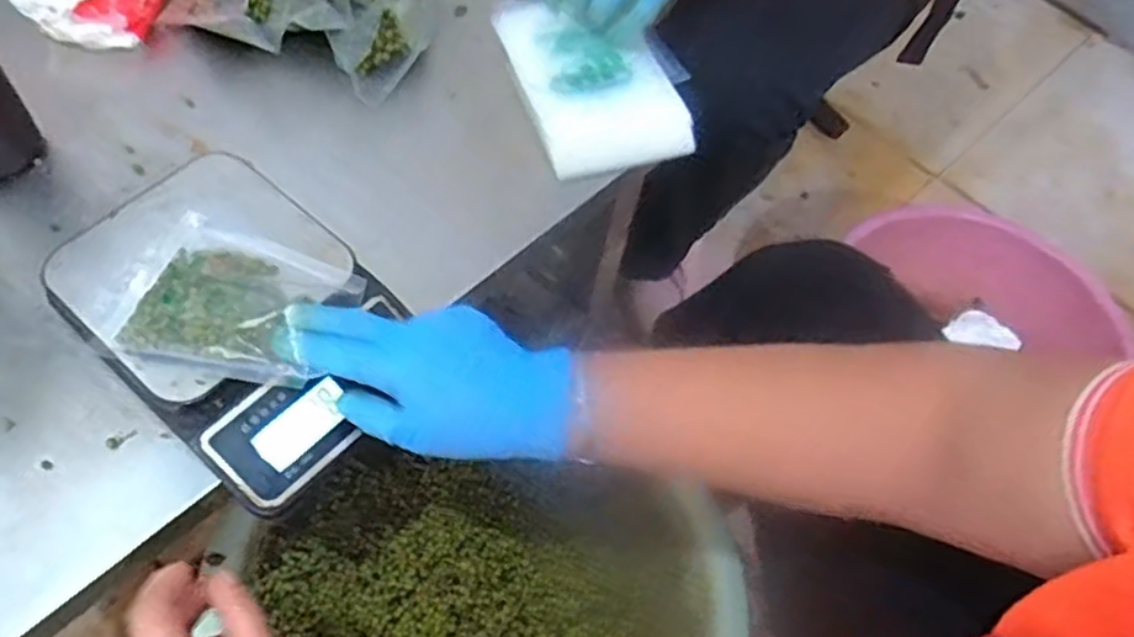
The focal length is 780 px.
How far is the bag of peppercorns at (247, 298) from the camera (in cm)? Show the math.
Edge pixels: (127, 307), (303, 374)
Physical size ≈ 10.7 cm
Size in the image = √((303 - 127)² + (374 - 307)²) = 188 px
Depth = focal length · physical size / size in the image = 780 · 10.7 / 188 = 44.4 cm
